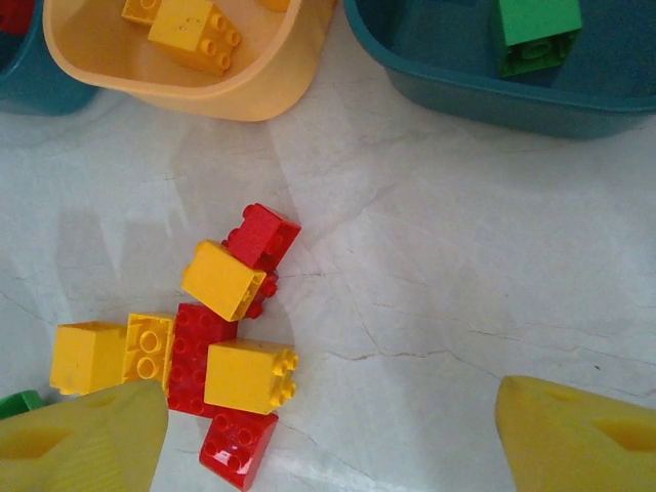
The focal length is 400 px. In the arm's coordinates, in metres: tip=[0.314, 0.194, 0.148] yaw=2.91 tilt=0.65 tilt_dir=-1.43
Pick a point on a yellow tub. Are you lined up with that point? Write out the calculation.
Yellow tub: at (104, 50)
Spot straight below the gripper: (395, 343)
Gap right in the picture ≈ -0.178 m
Gap up in the picture ≈ 0.187 m
Picture right, in the arm's axes = (cos(yaw), sin(yaw)) = (cos(2.91), sin(2.91)) = (-0.973, 0.230)
Picture up, in the arm's axes = (-sin(yaw), cos(yaw)) = (-0.230, -0.973)
Move = gap right × picture right + gap up × picture up = -0.178 × (-0.973, 0.230) + 0.187 × (-0.230, -0.973) = (0.130, -0.223) m
Target = tip + move = (0.314, 0.194) + (0.130, -0.223) = (0.444, -0.029) m
Length of the move = √(0.130² + (-0.223)²) = 0.258 m
Lined up (within 0.02 m)? 0.258 ≥ 0.02, so no
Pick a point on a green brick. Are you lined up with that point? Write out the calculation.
Green brick: at (534, 31)
Spot straight below the gripper: (395, 343)
Gap right in the picture ≈ 0.074 m
Gap up in the picture ≈ 0.144 m
Picture right, in the arm's axes = (cos(yaw), sin(yaw)) = (cos(2.91), sin(2.91)) = (-0.973, 0.230)
Picture up, in the arm's axes = (-sin(yaw), cos(yaw)) = (-0.230, -0.973)
Move = gap right × picture right + gap up × picture up = 0.074 × (-0.973, 0.230) + 0.144 × (-0.230, -0.973) = (-0.105, -0.123) m
Target = tip + move = (0.314, 0.194) + (-0.105, -0.123) = (0.209, 0.071) m
Length of the move = √((-0.105)² + (-0.123)²) = 0.162 m
Lined up (within 0.02 m)? 0.162 ≥ 0.02, so no
